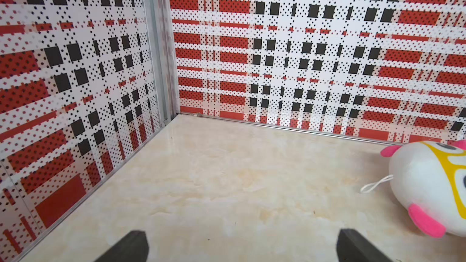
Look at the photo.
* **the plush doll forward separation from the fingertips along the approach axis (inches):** 5
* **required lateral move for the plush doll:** right
